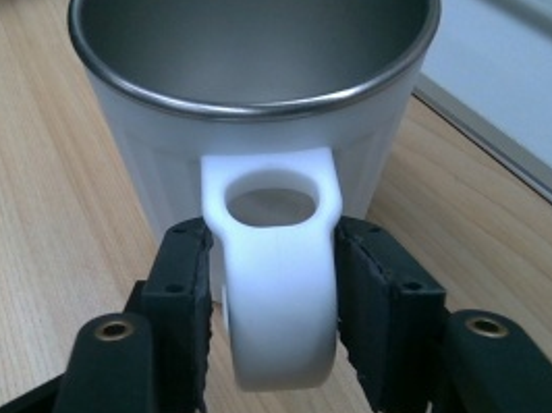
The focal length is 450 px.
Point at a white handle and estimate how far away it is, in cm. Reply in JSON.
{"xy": [279, 299], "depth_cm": 7.0}
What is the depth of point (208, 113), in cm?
8.6
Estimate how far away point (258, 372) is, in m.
0.09
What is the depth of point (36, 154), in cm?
22.2
